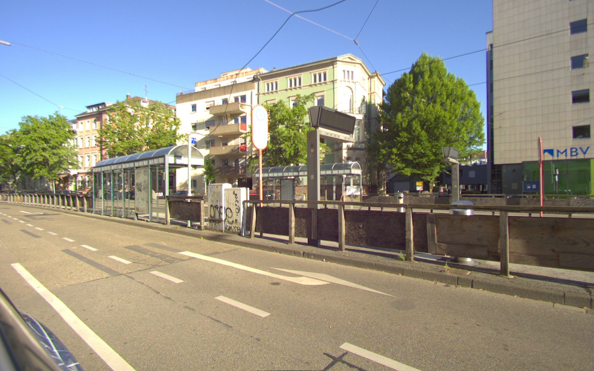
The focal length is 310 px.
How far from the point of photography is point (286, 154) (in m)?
32.1

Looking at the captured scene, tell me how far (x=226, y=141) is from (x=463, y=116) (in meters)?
29.1

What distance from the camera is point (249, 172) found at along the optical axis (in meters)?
41.1

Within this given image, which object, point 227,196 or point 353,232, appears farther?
point 227,196

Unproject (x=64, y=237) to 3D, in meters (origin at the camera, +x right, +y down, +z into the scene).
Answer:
(-7.06, 1.60, 9.56)

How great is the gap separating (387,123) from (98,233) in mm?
28585

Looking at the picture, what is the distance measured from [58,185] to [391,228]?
77764 mm

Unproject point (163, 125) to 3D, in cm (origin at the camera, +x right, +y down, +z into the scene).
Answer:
(-1908, -848, 4574)

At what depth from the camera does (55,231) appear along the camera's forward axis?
11.3 metres

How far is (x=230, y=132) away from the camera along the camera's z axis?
4100cm

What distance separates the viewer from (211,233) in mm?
9284

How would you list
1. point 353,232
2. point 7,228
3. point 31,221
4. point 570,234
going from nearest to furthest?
point 570,234, point 353,232, point 7,228, point 31,221

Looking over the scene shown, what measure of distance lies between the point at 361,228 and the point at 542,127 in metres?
35.0

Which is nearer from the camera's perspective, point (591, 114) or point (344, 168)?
point (344, 168)

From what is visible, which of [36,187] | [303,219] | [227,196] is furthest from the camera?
[36,187]

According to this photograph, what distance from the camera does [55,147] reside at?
5606 cm

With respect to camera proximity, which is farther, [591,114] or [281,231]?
[591,114]

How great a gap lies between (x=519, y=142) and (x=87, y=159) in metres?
69.0

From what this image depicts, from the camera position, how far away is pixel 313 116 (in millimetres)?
7230

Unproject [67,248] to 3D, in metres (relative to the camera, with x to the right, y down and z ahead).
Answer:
(-5.69, 1.57, 7.81)

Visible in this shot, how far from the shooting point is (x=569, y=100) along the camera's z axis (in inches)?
1174

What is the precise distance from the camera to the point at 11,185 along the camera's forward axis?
74.3m

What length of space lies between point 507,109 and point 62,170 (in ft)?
219
